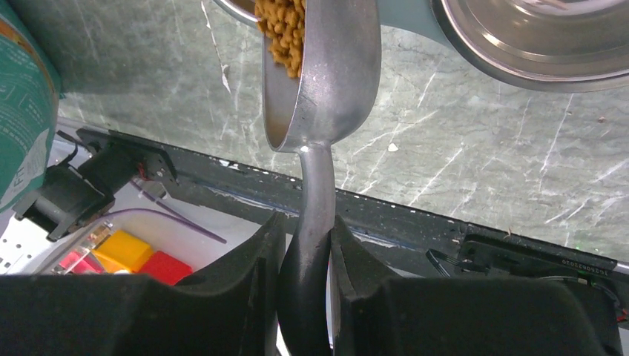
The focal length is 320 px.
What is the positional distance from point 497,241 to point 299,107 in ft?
0.926

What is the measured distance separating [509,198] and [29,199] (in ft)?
1.802

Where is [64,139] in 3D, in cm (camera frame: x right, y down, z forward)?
(-47.7, -7.0, 59.2)

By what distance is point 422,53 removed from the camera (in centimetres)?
22.6

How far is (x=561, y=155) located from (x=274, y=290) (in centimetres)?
23.4

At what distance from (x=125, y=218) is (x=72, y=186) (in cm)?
37.6

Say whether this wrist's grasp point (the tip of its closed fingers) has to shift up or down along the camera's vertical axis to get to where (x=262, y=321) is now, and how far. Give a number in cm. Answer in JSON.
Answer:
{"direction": "down", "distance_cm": 2.2}

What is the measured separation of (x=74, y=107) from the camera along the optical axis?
50.0 cm

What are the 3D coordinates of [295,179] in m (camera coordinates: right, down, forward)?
(-0.029, 0.004, 0.384)

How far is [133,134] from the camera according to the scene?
47.8 centimetres

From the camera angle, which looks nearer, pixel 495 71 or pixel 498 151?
pixel 495 71

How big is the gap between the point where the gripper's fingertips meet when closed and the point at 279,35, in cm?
9.8

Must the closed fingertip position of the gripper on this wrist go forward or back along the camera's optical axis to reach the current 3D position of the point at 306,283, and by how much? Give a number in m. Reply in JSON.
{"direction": "back", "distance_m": 0.040}

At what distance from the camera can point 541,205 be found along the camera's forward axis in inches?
10.53

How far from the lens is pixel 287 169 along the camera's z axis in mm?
378

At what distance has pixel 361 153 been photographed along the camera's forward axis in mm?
314

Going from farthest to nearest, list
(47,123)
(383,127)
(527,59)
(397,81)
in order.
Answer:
(47,123) → (383,127) → (397,81) → (527,59)

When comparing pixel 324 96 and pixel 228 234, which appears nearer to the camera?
pixel 324 96

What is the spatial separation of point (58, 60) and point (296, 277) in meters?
0.507

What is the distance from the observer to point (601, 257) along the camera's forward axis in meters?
0.278

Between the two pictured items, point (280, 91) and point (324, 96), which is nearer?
point (324, 96)

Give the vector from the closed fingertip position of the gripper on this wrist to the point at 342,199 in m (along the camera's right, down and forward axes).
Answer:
(0.031, 0.007, 0.222)

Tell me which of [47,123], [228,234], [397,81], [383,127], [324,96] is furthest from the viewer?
[228,234]

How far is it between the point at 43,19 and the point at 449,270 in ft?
1.844

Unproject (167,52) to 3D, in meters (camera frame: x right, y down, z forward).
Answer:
(-0.159, -0.129, 0.331)

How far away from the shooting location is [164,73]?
13.99 inches

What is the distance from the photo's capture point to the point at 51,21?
0.378 metres
